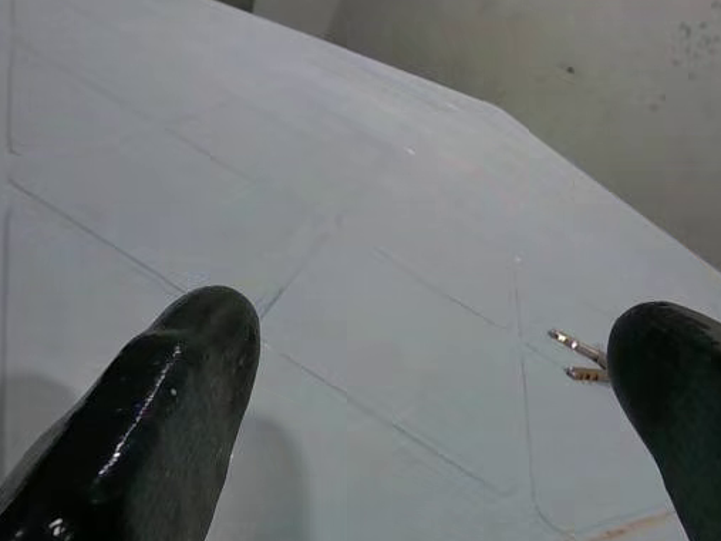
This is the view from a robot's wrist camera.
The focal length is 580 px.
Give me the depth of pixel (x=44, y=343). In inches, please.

Maybe 6.2 in.

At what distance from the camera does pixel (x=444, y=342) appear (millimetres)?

Its depth is about 245 mm.

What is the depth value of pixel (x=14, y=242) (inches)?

That's 7.4 in.

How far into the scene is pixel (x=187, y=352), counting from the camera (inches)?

The depth is 3.0 in.

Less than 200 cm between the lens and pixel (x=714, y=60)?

Yes.

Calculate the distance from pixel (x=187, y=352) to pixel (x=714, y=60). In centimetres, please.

The distance is about 104.2 cm.

